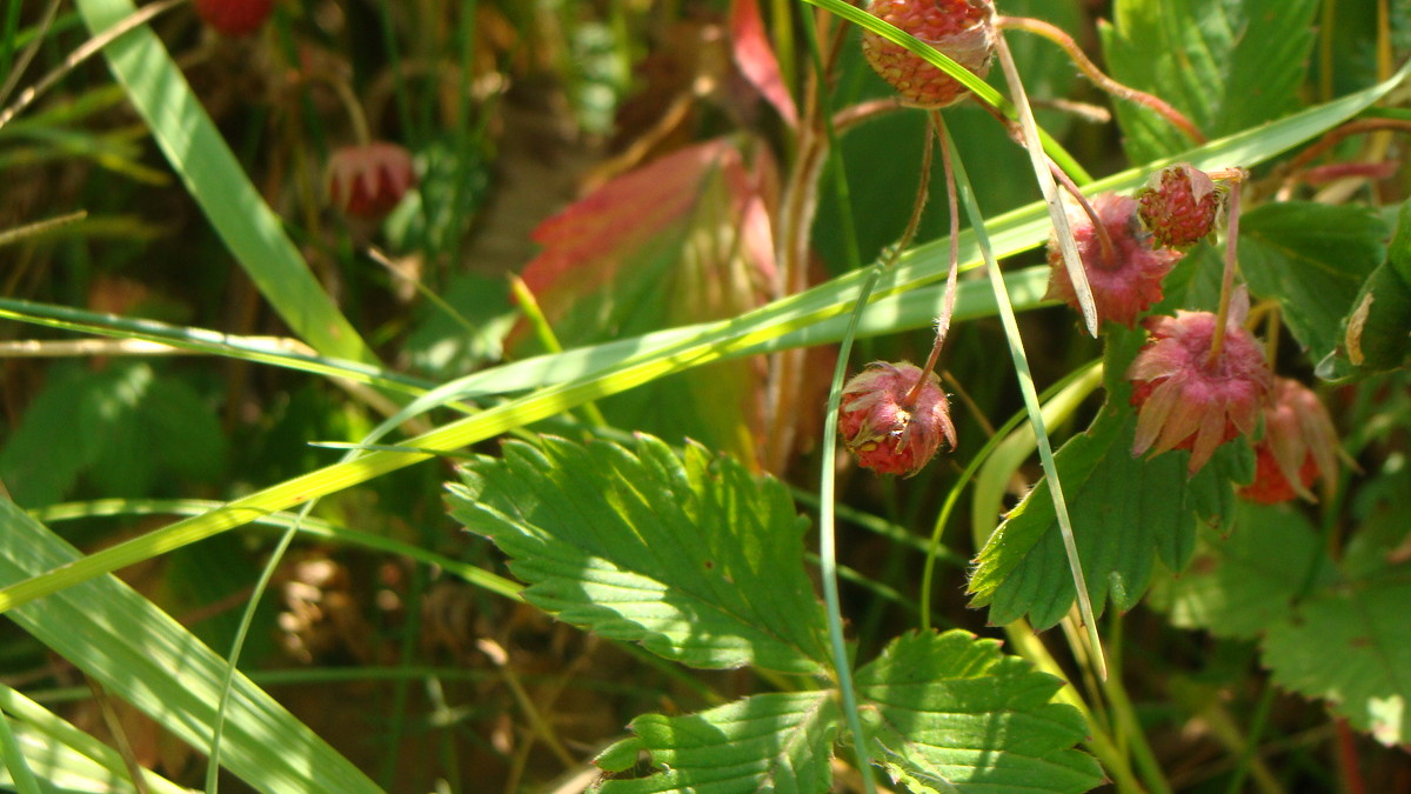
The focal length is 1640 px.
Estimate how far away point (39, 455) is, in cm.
20.3
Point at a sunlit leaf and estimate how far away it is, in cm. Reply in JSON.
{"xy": [654, 549], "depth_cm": 15.7}
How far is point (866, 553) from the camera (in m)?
0.23
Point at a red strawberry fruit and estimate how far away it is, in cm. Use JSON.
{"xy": [1197, 386], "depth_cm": 14.5}
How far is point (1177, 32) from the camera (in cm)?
17.5
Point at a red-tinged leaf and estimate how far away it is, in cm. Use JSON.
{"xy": [666, 280], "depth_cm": 20.0}
